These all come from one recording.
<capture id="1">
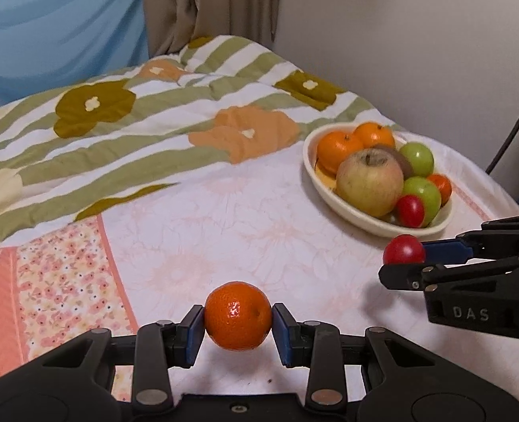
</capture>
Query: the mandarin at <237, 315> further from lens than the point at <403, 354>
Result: yes
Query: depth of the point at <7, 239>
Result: ~46.9 centimetres
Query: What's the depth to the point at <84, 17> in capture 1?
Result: ~93.3 centimetres
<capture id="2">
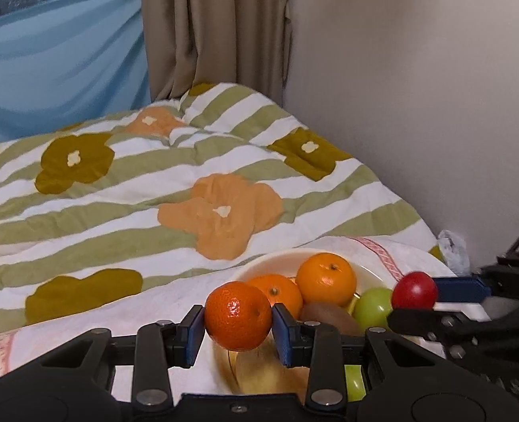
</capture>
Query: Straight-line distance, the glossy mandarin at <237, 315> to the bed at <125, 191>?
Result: ~63.3 centimetres
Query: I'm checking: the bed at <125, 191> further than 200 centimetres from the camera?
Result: no
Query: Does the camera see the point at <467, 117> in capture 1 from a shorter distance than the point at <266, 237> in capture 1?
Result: no
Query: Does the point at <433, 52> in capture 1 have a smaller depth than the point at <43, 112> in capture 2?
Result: yes
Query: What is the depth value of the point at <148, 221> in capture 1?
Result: ~28.6 centimetres
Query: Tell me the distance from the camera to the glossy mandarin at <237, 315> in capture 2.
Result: ~13.1 centimetres
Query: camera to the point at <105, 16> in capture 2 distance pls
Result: ~93.7 centimetres
